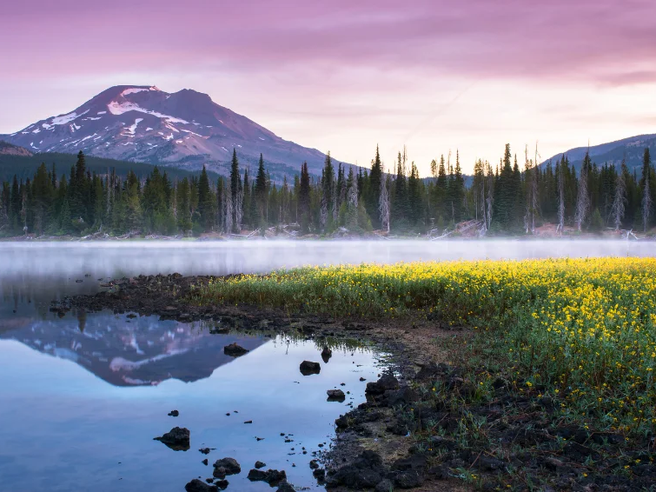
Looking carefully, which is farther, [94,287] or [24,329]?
[94,287]

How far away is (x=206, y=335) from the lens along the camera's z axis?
21.8 m

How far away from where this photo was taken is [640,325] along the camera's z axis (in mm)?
14302

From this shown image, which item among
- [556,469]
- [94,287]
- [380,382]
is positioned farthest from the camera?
[94,287]

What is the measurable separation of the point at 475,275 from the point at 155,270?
35.8 meters

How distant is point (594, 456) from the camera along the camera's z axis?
8.90 m

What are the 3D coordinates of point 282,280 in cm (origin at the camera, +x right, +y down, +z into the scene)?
(-223, 169, 3089)

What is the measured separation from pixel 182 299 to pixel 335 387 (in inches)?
699

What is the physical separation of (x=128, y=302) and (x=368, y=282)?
12795mm

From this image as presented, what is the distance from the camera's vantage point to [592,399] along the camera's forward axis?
425 inches

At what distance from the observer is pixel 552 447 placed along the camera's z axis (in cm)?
929

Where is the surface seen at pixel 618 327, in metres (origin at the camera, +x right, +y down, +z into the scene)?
(6.49, 1.82, 14.42)

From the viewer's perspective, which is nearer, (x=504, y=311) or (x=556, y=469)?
(x=556, y=469)

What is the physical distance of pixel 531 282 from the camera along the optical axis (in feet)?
74.7

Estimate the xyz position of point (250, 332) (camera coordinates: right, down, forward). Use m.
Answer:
(-2.75, 3.07, 22.31)

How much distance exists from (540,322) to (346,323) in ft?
25.5

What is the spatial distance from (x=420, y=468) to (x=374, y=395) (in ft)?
14.1

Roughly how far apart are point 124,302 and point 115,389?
56.2 feet

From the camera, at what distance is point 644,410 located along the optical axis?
32.3ft

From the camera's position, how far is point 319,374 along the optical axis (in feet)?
51.8

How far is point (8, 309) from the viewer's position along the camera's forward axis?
31.2m

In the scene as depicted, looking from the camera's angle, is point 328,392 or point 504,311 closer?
point 328,392

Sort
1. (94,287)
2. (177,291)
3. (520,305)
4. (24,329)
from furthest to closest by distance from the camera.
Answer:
(94,287)
(177,291)
(24,329)
(520,305)
